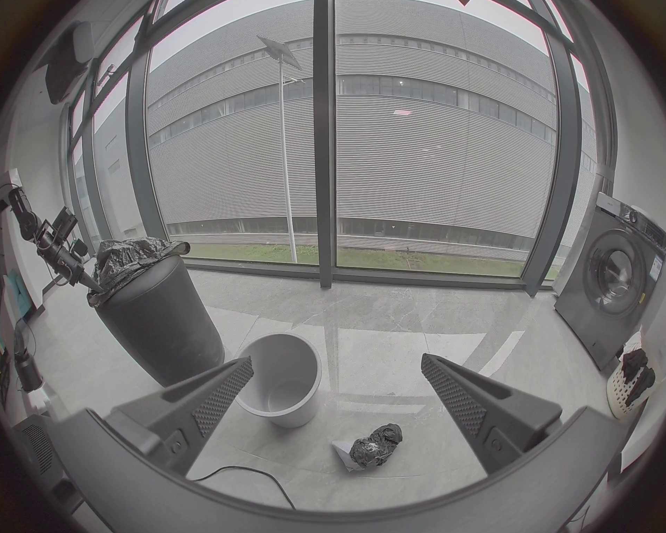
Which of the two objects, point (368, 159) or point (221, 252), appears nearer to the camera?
point (368, 159)

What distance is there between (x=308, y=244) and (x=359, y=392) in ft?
2.704

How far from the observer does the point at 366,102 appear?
661 millimetres

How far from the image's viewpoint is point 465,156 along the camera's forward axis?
0.704m

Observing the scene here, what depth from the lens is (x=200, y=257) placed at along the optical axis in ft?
4.023

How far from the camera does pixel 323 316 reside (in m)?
0.840

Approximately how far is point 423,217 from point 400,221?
13.1cm

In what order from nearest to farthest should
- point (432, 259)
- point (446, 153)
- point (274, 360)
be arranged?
point (274, 360) < point (446, 153) < point (432, 259)

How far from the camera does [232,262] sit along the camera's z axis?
1215mm

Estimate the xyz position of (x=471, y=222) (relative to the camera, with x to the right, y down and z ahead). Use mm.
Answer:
(796, -255, 866)

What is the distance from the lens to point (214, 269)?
3.897 ft

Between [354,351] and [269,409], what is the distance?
0.371 meters

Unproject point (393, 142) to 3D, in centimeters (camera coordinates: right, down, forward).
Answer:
(28.8, -59.5, 73.9)

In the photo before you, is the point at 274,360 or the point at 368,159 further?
the point at 368,159

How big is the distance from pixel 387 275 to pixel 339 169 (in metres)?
0.644

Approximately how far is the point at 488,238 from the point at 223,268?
1780mm

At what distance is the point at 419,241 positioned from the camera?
0.975m

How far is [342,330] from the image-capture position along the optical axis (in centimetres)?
76.6

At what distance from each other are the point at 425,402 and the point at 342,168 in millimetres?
1034

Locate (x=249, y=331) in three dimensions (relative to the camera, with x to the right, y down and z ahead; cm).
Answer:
(-37.9, 29.3, 75.1)

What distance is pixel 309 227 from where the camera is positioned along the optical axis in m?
1.028

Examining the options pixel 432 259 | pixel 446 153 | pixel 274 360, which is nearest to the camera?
pixel 274 360

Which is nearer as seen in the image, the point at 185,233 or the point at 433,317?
the point at 433,317
